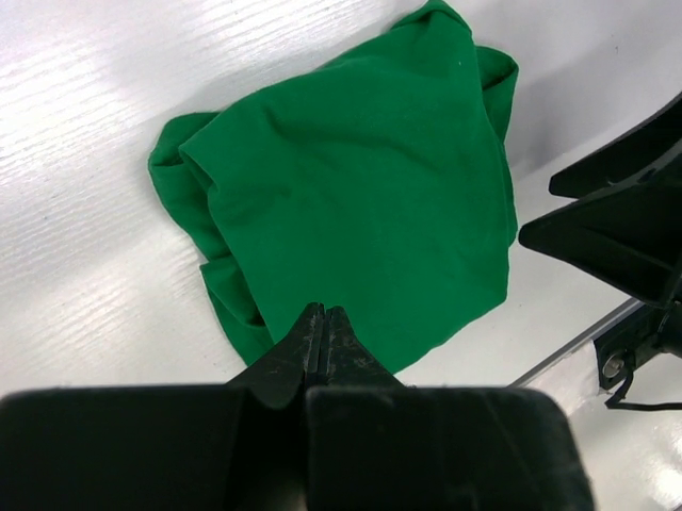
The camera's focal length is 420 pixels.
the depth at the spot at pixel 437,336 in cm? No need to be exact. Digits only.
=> 27
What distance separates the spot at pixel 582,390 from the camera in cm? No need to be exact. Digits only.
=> 43
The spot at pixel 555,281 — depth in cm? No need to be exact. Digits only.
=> 35
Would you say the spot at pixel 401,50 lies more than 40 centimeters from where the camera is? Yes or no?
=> no
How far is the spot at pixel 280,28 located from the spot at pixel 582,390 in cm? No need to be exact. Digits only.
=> 44
